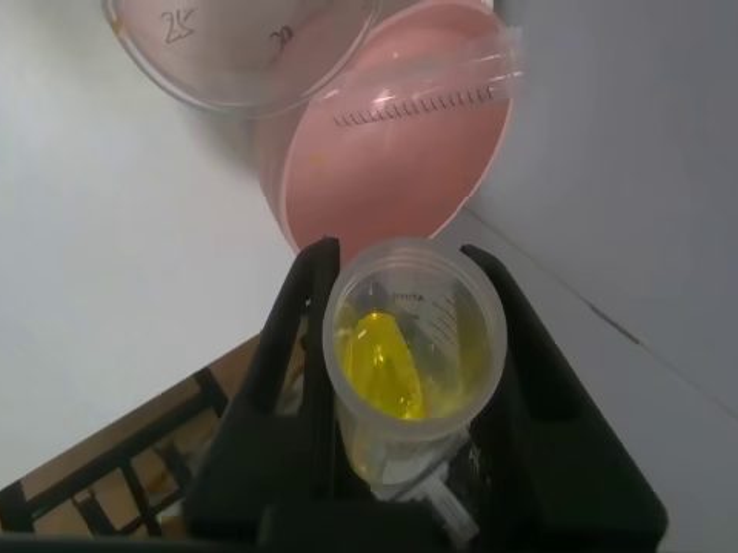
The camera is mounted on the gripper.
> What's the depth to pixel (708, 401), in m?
I'd say 0.362 m.
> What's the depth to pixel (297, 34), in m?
I'd say 0.251 m.
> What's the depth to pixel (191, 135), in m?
I'd say 0.250 m.
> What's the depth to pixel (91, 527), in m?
I'd say 0.738 m.
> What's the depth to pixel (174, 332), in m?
I'd say 0.331 m.
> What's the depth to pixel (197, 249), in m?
I'd say 0.298 m.
